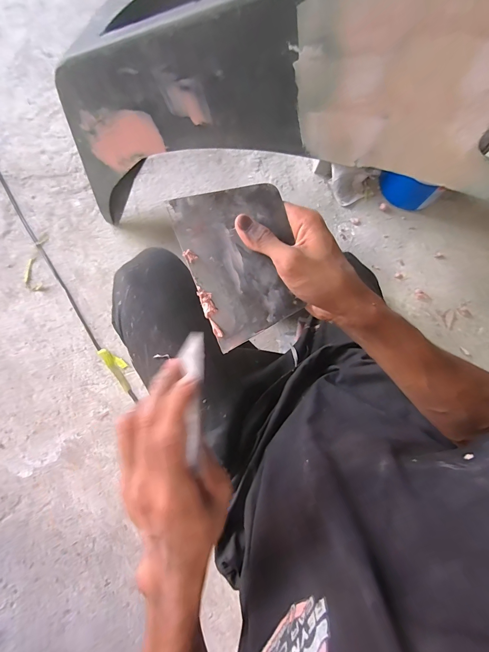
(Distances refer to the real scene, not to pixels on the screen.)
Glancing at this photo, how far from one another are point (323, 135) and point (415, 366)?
270mm

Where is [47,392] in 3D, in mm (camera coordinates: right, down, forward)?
(-474, 161, 775)

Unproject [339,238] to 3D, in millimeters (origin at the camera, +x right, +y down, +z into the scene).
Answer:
(254, -232, 858)

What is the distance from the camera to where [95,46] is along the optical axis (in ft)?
1.27

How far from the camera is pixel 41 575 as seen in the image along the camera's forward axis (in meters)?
0.71

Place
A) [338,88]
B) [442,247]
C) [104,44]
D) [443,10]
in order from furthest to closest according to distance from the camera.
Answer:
[442,247], [104,44], [338,88], [443,10]

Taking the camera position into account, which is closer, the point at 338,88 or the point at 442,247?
the point at 338,88

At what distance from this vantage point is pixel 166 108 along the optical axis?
0.41 metres

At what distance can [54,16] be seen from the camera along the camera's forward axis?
1100mm

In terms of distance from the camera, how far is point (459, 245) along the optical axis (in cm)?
88.1

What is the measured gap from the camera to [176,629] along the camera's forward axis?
257mm

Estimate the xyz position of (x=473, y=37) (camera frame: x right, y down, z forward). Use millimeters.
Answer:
(175, -221, 246)

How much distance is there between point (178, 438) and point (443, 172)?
374 millimetres

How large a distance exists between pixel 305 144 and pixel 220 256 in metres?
0.20

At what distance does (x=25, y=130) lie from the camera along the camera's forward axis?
0.94m

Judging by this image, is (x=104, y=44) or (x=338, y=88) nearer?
(x=338, y=88)

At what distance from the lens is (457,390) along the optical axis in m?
0.32

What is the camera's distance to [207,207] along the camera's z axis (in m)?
0.28

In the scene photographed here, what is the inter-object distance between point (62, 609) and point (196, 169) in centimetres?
110.6

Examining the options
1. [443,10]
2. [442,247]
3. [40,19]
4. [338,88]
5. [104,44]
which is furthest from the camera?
[40,19]

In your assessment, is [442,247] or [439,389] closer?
[439,389]

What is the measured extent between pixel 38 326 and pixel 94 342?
145mm

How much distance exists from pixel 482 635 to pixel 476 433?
0.785 feet
